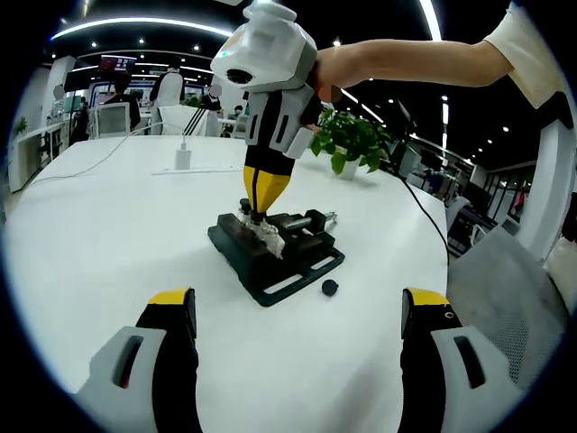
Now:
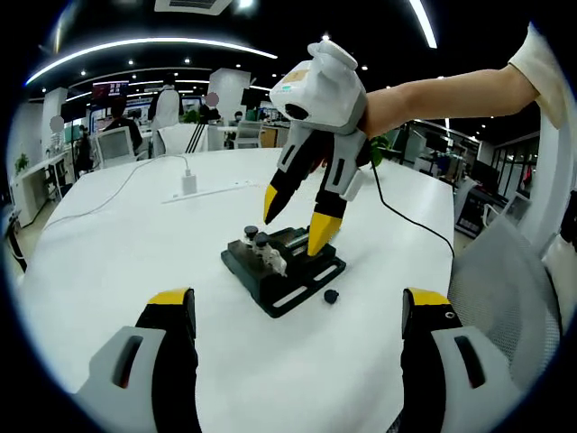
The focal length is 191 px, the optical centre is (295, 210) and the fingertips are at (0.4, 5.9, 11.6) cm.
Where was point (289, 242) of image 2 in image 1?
[287, 223]
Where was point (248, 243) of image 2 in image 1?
[242, 217]
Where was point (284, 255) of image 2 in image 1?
[282, 234]
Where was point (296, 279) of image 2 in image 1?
[290, 266]
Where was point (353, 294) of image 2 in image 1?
[352, 287]
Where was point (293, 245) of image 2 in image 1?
[292, 228]
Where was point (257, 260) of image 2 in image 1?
[251, 236]
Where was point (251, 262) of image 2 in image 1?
[244, 237]
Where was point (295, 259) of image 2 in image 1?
[293, 242]
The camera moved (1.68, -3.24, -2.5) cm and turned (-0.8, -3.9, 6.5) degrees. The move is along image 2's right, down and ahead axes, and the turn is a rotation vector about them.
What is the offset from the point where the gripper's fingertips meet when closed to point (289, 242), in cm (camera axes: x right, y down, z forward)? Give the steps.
Same point in image 1: (287, 223)
Lens distortion: small
With the camera's turn undone = (287, 223) rotated by (0.8, 3.9, -6.5) degrees = (301, 220)
Parallax in y = 220 - 242 = -22 px
Pixels from centre = 220 - 210 = 10 px
Depth = (focal length · move down - pixels from centre · move ahead) / parallax = (191 · (-3.24) - 10 · (-2.5)) / (-22) = (-618.84 - (-25)) / (-22) = -593.84 / (-22) = 27.0 cm
Right of the camera = (x - centre x) · depth / focal length = (289 - 295) · 27.0 / 191 = -0.8 cm
Down from the camera = (y - centre y) · depth / focal length = (242 - 210) · 27.0 / 191 = 4.5 cm
Offset = (right, down, depth) - fingertips = (-0.8, 4.5, 27.0) - (0.4, 5.9, 11.6) = (-1.2, -1.4, 15.4) cm
If I closed now, would that point be between the fingertips? no
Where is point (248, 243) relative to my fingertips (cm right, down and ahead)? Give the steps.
Same point in image 1: (242, 217)
Lens distortion: small
With the camera's turn undone = (242, 217) rotated by (0.8, 3.9, -6.5) degrees = (257, 219)
Parallax in y = 219 - 243 = -24 px
Pixels from centre = 219 - 210 = 9 px
Depth = (focal length · move down - pixels from centre · move ahead) / parallax = (191 · (-3.24) - 9 · (-2.5)) / (-24) = (-618.84 - (-22.5)) / (-24) = -596.34 / (-24) = 24.8 cm
Right of the camera ≈ -6.3 cm
Down from the camera ≈ 4.4 cm
Offset = (right, down, depth) - fingertips = (-6.3, 4.4, 24.8) - (0.4, 5.9, 11.6) = (-6.7, -1.5, 13.2) cm
If I closed now, would that point be between the fingertips? no
